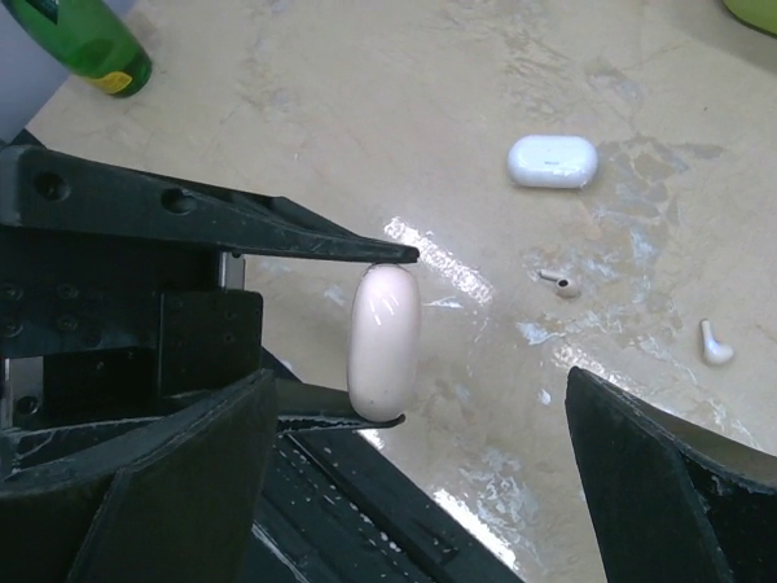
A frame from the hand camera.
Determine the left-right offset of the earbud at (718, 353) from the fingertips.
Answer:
196 millimetres right
